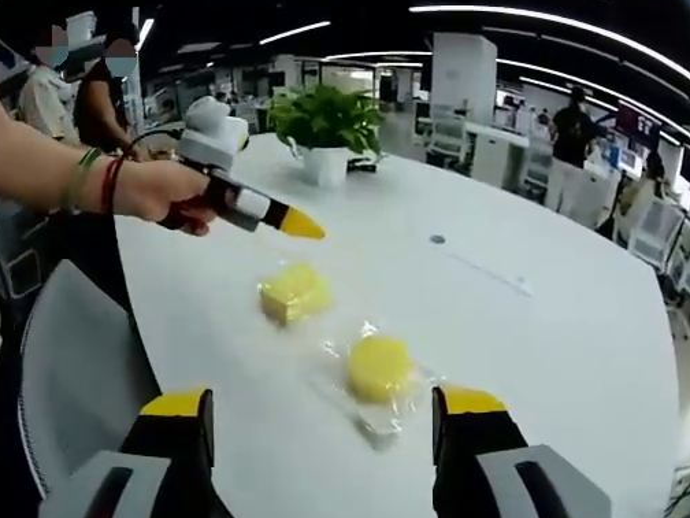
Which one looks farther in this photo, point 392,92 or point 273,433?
point 392,92

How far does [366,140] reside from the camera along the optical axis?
856 mm

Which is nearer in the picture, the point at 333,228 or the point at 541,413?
the point at 541,413

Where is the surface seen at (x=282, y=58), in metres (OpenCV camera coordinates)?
(-1.208, -4.216, 4.889)

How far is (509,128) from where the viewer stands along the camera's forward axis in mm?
4321

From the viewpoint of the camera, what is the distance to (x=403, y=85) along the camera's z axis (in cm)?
495.2

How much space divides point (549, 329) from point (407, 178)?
756 millimetres

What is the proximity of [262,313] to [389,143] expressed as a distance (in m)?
4.667

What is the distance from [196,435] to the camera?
68mm

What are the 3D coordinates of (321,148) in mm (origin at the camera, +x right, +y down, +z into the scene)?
(-68, -333, 826)

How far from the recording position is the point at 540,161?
2402mm

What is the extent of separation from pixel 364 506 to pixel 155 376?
31.2 centimetres

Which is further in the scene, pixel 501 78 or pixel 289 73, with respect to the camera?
pixel 289 73

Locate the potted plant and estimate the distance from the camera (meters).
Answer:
(322, 126), 0.754 meters

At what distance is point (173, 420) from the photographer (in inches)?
2.86

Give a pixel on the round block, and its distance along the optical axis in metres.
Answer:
(377, 369), 0.309 metres

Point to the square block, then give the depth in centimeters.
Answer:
(295, 293), 41.2 centimeters

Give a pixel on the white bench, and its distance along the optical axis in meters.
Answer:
(541, 324), 0.412 meters

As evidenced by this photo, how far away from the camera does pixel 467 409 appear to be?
0.084 meters

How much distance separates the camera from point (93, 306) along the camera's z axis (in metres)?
0.299

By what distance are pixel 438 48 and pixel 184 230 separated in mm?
5782
